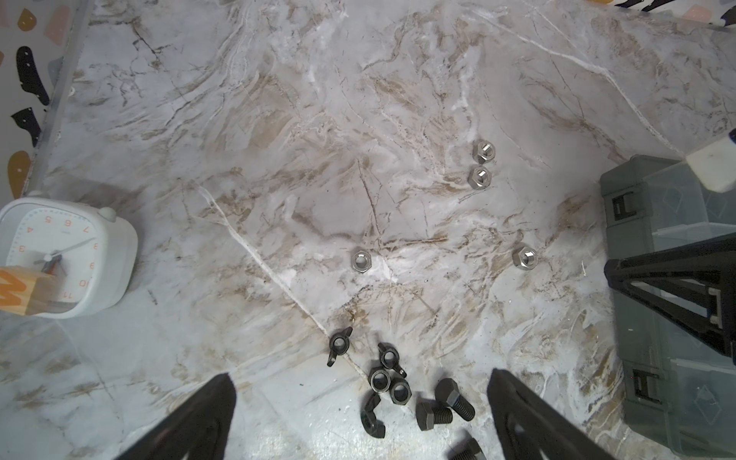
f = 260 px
Should the gripper go up or down in the frame to approach the black bolt at (448, 395)? down
With the gripper held still, would the silver nut at (525, 257) need to move right to line up with it? Yes or no? no
Is the black bolt at (448, 395) currently to the left of your hand? Yes or no? no
From what you can see on screen, is the black bolt at (448, 395) up or down from the silver nut at (525, 257)? down
